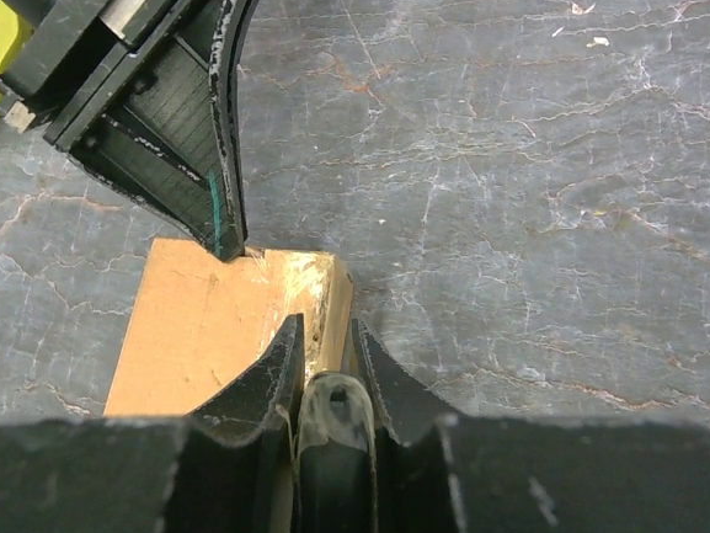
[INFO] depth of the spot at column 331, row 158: 11.0in
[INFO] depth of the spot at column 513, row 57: 10.8in
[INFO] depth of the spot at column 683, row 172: 9.4in
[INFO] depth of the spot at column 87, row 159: 7.0in
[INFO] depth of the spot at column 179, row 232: 11.3in
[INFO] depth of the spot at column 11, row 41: 13.1in
